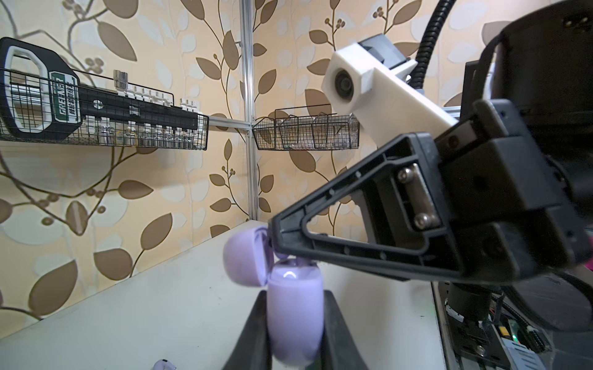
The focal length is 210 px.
Q1. The point at (523, 89) is how far from the camera?
A1. 123 millimetres.

Q2. The lilac case at pixel (293, 307) is how far from the camera?
A2. 65 millimetres.

Q3. The point at (75, 161) is how far from the camera?
A3. 466 millimetres.

Q4. The point at (436, 186) is how far from the camera?
A4. 94 millimetres.

Q5. The point at (141, 171) is how far from the camera?
A5. 584 millimetres.

Q6. The point at (460, 317) is how far from the camera?
A6. 390 millimetres.

Q7. How far apart, point to point, are the lilac case at pixel (293, 307) and the point at (436, 186)?
A7. 80 millimetres.

Q8. is the point at (343, 13) closer than 500 millimetres to the camera
(Y/N)
A8. N.

